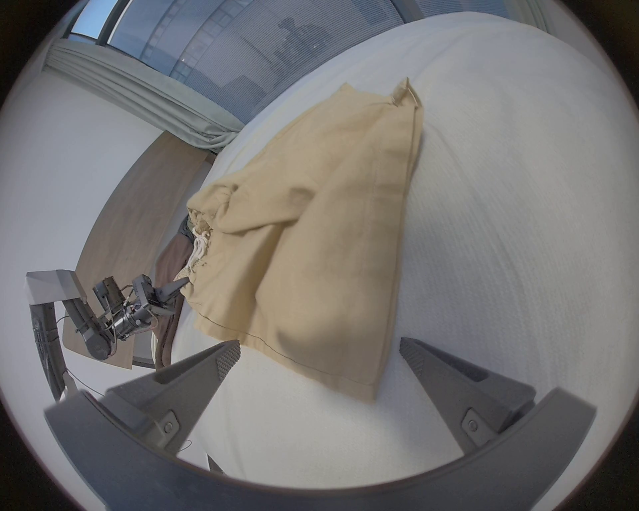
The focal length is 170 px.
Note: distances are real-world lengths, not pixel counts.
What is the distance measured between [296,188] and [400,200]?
8.0 centimetres

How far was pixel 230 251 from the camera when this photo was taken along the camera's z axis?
0.252 m

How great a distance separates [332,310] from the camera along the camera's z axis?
102mm

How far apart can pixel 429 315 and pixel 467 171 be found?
0.090 metres

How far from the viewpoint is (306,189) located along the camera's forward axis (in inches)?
5.14

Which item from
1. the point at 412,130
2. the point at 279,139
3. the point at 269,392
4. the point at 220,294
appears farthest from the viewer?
the point at 279,139

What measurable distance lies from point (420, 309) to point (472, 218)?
2.24 inches

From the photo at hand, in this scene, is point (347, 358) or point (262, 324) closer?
point (347, 358)

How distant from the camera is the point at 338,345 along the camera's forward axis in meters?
0.096

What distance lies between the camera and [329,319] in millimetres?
102

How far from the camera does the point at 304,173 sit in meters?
0.128

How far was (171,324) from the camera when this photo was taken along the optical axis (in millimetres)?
338

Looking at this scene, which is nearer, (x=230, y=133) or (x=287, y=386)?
(x=287, y=386)

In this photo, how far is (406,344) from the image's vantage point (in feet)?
0.235

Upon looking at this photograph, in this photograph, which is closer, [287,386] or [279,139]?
[287,386]

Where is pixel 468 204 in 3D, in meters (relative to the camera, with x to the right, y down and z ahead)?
(0.084, -0.029, 0.076)

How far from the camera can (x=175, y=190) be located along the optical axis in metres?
0.839

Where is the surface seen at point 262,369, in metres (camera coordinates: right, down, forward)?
(-0.047, 0.096, 0.127)

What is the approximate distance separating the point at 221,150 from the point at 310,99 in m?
1.073

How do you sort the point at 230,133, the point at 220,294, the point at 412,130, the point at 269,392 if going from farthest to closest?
the point at 230,133, the point at 220,294, the point at 269,392, the point at 412,130

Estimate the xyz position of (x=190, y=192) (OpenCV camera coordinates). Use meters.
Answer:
(-0.827, -0.409, 0.917)

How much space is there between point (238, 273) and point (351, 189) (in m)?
0.117

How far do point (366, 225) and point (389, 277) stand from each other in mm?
34
